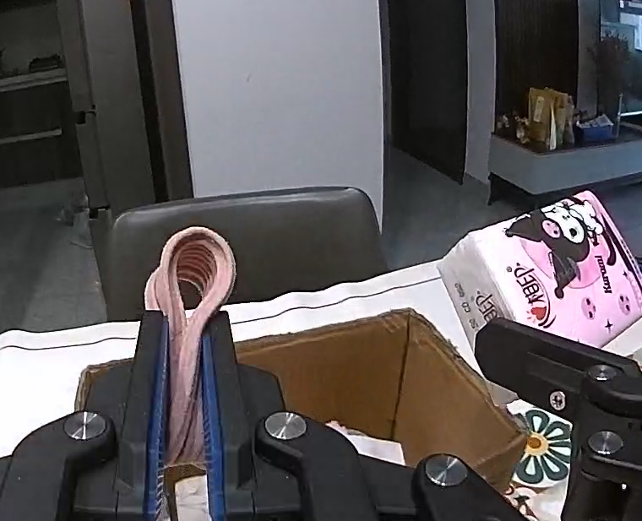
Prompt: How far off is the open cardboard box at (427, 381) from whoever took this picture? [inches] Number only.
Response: 14.0

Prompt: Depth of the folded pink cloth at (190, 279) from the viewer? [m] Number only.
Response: 0.131

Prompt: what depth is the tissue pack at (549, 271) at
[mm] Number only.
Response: 145

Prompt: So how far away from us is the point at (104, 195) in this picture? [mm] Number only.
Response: 1540

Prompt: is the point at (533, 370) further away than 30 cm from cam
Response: nope

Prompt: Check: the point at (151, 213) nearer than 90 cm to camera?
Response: yep

